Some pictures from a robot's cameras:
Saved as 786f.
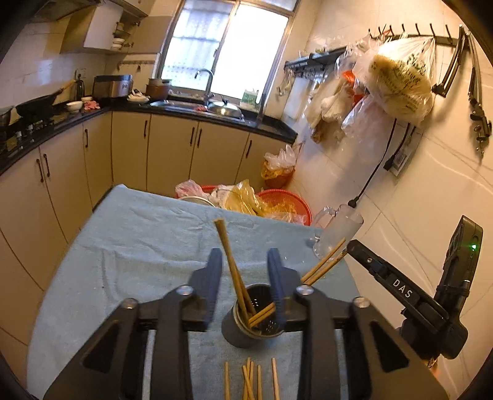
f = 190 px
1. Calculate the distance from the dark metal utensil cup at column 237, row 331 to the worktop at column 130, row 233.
The distance is about 0.302 m.
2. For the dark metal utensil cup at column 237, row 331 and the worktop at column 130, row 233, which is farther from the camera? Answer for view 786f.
The more distant is the worktop.
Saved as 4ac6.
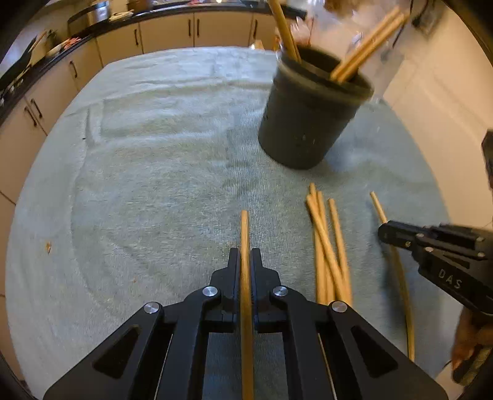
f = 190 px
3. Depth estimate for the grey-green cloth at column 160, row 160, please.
It's about 0.164 m away.
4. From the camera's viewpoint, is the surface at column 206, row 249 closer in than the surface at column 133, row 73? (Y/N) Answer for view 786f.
Y
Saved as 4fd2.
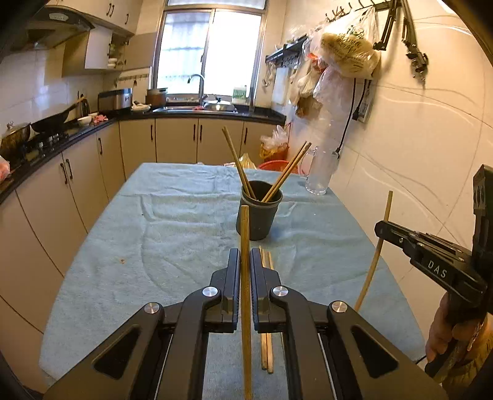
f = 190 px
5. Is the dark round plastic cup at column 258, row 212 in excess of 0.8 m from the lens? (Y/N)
N
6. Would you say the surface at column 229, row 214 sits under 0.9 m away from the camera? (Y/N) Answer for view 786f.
Y
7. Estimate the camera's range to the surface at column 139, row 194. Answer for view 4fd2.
I'd say 0.463 m.
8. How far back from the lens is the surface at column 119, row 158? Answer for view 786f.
Approximately 1.280 m.
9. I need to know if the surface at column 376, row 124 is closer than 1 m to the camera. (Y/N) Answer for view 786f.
Y
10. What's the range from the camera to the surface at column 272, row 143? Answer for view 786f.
Close to 1.334 m.
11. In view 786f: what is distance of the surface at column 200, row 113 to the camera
Approximately 1.217 m.
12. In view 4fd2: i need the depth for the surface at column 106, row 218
Estimated at 0.364 m.
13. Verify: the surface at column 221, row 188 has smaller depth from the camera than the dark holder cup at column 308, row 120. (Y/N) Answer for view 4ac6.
N
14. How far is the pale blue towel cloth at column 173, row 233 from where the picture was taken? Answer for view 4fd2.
Estimated at 0.370 m.
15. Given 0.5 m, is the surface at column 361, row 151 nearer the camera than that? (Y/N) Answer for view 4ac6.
Y
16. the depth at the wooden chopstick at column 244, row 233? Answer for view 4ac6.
I'd say 0.139 m.
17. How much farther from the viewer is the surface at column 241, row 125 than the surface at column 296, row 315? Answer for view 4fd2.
1.386 m, approximately.
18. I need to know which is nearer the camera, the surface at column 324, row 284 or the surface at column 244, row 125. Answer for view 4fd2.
Going with the surface at column 324, row 284.
